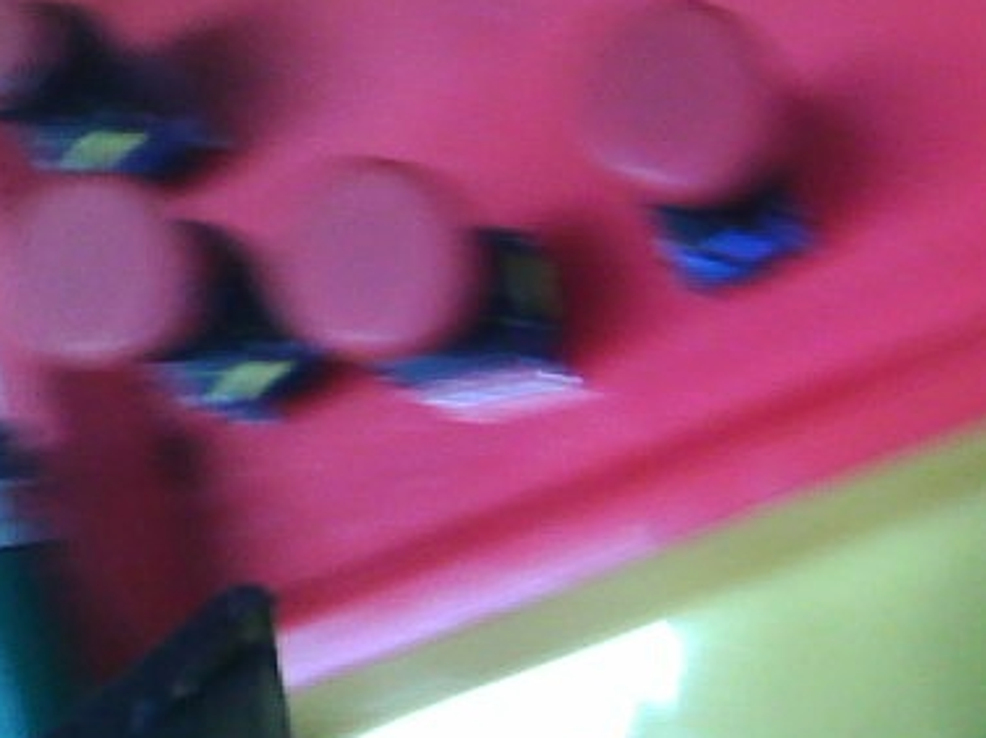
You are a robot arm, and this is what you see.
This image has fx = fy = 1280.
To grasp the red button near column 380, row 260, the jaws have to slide left.
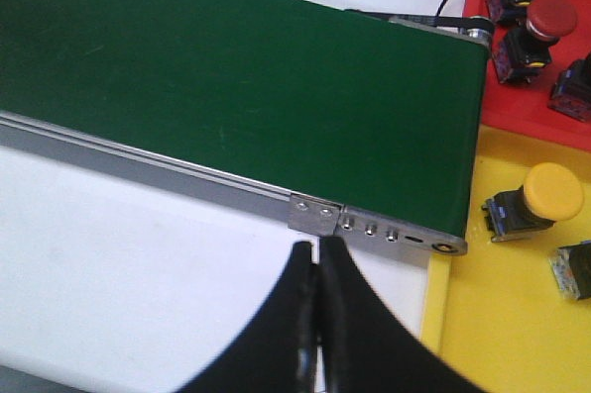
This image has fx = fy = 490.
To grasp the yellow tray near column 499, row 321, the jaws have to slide right.
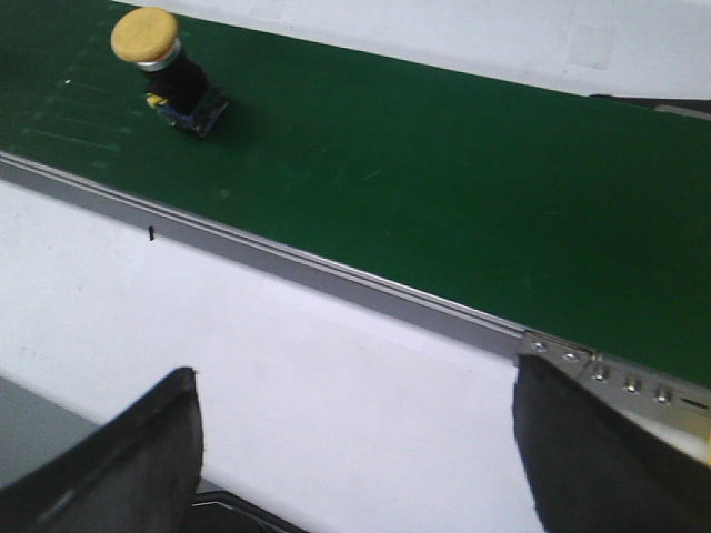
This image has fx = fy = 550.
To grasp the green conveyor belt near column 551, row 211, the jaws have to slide right.
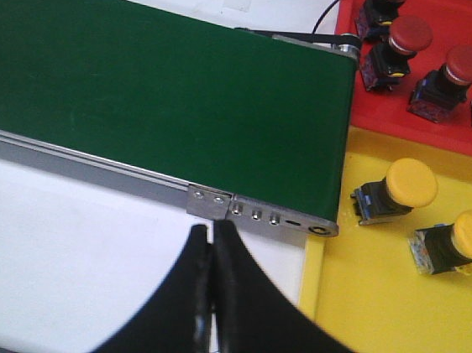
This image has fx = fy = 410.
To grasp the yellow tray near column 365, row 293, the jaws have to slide right.
